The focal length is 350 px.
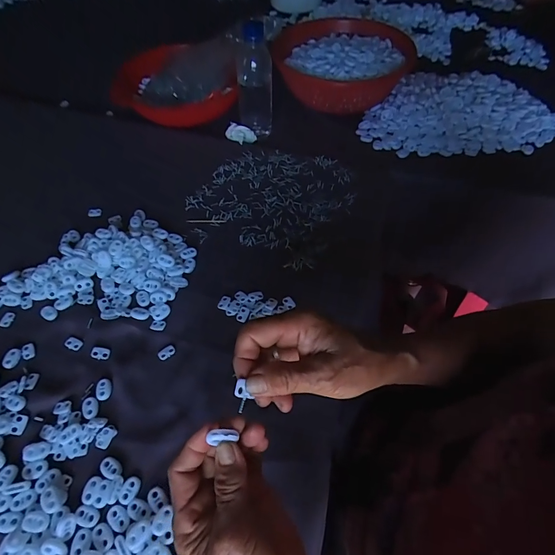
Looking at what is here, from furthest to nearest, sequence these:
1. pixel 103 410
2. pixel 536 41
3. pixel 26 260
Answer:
pixel 536 41
pixel 26 260
pixel 103 410

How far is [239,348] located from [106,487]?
0.675 ft

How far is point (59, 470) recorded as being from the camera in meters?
0.333

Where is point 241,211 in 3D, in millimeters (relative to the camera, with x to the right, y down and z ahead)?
(-53, -98, 526)

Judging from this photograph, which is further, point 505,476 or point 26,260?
point 26,260

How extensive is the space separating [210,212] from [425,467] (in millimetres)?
409

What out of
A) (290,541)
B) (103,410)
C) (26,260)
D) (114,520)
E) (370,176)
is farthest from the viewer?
(370,176)

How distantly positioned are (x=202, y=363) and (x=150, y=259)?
6.35 inches

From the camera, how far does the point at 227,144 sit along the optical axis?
2.065 ft

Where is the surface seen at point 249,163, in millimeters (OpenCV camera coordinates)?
(-47, -189, 589)

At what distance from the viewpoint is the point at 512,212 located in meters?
0.575

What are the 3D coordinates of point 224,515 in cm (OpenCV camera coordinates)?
(-3.2, 14.4, 21.3)

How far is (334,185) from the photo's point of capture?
56.3 centimetres

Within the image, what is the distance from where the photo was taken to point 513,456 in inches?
8.35

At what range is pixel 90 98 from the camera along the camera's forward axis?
723 millimetres

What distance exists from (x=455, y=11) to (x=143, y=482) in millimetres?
1145

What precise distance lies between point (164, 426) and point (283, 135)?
0.522 m

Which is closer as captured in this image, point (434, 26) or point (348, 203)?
point (348, 203)

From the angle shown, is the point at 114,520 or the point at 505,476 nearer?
the point at 505,476

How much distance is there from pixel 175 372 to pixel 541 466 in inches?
12.71

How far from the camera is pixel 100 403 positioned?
1.208 ft

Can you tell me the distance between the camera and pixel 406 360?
26.5 centimetres

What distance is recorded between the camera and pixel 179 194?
0.547 m
